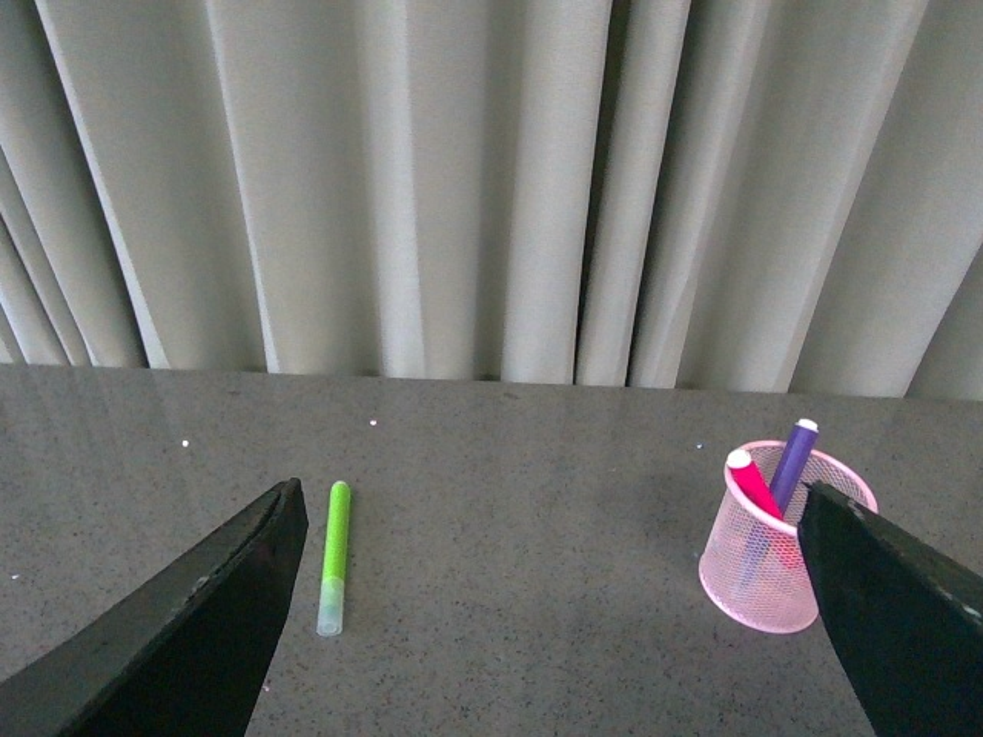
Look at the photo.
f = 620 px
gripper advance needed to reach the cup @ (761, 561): 7.7 in.
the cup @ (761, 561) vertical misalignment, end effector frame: 8.7 in down.
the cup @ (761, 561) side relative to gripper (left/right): Right.
